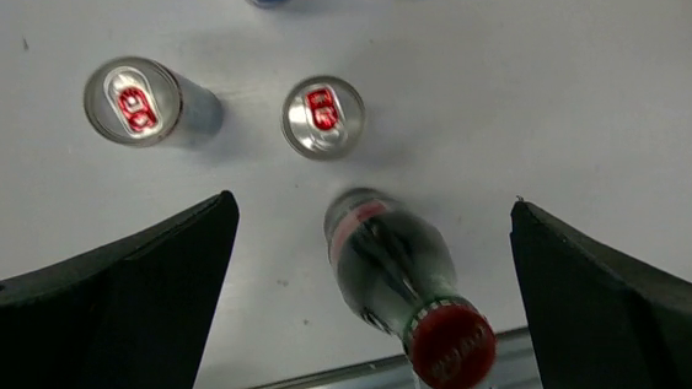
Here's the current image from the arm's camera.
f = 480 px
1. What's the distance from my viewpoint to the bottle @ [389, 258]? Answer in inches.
about 8.3 inches
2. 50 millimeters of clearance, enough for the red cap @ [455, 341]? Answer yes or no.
yes
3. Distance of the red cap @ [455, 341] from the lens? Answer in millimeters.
about 144 millimeters
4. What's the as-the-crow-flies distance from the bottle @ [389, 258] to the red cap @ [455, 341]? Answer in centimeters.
about 6.9 centimeters
